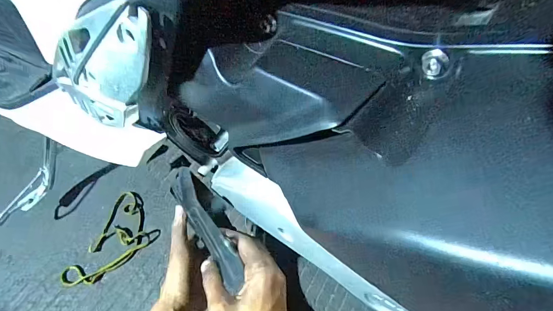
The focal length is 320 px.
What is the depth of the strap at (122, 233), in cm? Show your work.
Edge pixels: (137, 193), (67, 286)
Actual size ≈ 22.5 cm
Size in the image = √((137 - 67)² + (286 - 193)²) = 116 px
Distance from the camera = focal length · actual size / size in the image = 320 · 22.5 / 116 = 62.1 cm
